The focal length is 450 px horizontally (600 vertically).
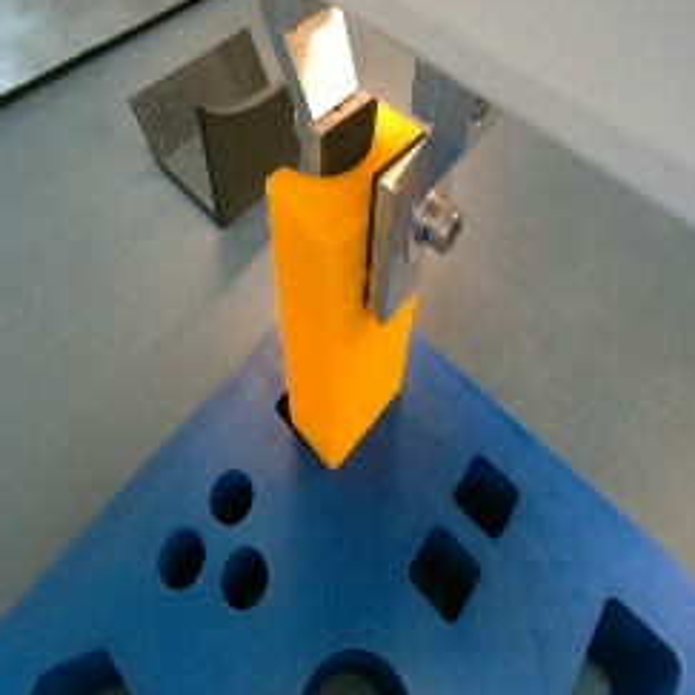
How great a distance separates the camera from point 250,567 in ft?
0.614

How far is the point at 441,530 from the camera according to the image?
0.617 feet

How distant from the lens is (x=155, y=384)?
0.267m

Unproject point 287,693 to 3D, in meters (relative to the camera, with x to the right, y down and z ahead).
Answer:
(-0.021, 0.092, 0.156)

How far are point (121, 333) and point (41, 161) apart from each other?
166 millimetres

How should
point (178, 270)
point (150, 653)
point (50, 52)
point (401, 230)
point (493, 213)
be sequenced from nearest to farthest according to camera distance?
point (401, 230), point (150, 653), point (178, 270), point (493, 213), point (50, 52)

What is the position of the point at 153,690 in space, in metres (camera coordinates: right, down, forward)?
(-0.069, 0.091, 0.154)

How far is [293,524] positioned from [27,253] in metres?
0.264

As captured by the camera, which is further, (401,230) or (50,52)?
(50,52)

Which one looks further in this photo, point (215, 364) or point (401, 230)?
point (215, 364)

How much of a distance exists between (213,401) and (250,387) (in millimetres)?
18

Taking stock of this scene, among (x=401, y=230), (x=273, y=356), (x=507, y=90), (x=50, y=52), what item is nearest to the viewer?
(x=507, y=90)

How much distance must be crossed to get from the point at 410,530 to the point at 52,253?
0.945 ft

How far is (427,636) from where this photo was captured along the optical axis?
0.166 meters

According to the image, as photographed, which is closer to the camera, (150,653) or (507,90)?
(507,90)

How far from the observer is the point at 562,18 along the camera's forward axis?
6.3 cm

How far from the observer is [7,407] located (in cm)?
25.5

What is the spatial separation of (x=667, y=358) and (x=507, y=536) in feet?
0.606

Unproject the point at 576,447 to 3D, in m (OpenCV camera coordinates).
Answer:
(0.132, 0.043, 0.260)

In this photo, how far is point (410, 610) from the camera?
0.558 feet

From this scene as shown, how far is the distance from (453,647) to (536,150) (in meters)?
0.328

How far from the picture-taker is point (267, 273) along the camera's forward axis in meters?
0.311

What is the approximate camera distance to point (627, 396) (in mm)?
278
